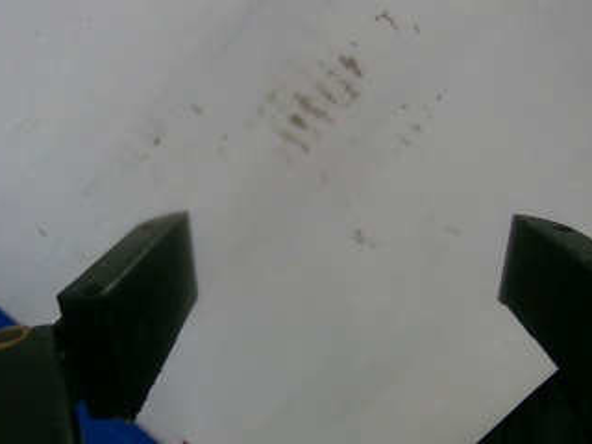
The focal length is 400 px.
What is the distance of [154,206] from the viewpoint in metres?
0.25

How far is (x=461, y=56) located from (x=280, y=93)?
0.359 ft

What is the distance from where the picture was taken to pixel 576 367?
7.7cm

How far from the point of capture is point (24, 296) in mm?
263

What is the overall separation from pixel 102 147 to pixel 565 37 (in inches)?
11.16

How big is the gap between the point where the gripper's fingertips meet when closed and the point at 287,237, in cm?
14.0

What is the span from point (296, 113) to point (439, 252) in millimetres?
124

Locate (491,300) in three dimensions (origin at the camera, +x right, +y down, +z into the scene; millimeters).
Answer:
(127, 51, 256)

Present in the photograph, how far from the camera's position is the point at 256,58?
236 millimetres

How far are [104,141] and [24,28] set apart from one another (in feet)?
0.25

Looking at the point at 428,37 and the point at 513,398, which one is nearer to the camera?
the point at 428,37

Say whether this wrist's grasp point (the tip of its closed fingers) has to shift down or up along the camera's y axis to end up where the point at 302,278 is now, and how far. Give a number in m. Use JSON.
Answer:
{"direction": "down", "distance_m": 0.028}

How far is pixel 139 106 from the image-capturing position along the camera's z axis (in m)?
0.24

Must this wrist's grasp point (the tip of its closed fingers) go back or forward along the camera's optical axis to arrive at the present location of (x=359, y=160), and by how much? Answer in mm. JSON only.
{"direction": "forward", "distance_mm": 131}

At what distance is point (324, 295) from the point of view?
0.26 meters

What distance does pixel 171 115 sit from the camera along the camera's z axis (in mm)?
242

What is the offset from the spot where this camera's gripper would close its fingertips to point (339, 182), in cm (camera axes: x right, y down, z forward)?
(1.3, -3.2, 13.3)

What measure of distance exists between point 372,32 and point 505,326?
20.4cm

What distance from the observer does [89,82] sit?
241mm

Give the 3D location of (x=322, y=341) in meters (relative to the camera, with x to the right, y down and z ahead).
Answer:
(0.018, 0.078, 0.262)

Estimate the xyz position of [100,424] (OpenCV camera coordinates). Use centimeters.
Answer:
(-12.2, 12.7, 25.3)

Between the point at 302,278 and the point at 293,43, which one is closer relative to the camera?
the point at 293,43

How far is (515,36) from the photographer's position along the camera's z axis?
0.756 feet

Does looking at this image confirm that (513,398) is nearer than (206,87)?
No

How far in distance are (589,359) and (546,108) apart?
0.21 meters
